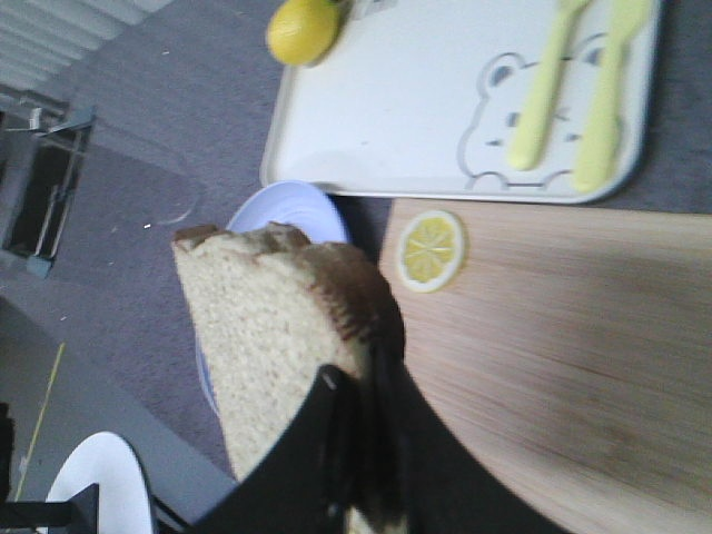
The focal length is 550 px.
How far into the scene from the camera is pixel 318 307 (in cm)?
11.2

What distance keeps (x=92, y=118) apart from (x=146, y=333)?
607 mm

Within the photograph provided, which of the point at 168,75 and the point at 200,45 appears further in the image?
the point at 168,75

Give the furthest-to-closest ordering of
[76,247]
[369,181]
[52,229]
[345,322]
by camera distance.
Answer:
[52,229] → [76,247] → [369,181] → [345,322]

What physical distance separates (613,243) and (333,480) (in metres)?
0.26

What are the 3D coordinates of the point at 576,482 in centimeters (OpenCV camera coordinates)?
(11.1, 11.3, 27.3)

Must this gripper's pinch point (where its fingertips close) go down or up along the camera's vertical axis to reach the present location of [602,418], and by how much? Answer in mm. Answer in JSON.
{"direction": "down", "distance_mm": 49}

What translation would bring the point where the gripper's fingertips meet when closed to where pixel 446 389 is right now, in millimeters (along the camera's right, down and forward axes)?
(56, 53, 225)

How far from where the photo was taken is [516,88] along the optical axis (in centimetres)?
37.5

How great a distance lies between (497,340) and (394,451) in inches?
10.04

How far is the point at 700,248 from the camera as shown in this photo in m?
0.26

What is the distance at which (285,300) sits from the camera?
0.12 meters

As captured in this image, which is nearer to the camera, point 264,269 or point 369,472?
point 369,472

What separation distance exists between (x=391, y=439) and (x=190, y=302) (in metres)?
0.13

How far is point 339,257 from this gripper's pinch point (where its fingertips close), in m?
0.03

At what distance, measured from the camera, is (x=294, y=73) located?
23.14 inches

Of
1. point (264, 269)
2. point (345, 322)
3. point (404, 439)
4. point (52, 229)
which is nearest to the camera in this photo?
point (404, 439)

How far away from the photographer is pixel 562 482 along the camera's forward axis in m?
0.28

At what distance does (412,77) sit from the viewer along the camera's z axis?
456 millimetres

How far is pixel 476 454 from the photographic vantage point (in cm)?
31.6

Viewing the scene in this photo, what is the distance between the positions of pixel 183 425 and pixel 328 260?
51.3cm

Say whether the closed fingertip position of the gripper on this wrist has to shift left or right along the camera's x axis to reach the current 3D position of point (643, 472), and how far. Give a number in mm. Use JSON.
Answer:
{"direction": "right", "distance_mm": 130}

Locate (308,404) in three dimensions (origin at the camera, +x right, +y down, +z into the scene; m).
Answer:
(-0.008, 0.026, 0.096)

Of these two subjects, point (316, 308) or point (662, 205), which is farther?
point (662, 205)

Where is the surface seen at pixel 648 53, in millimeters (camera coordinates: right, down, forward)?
(165, -112, 309)

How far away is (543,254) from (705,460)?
12.6cm

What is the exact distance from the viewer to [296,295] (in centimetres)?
11.9
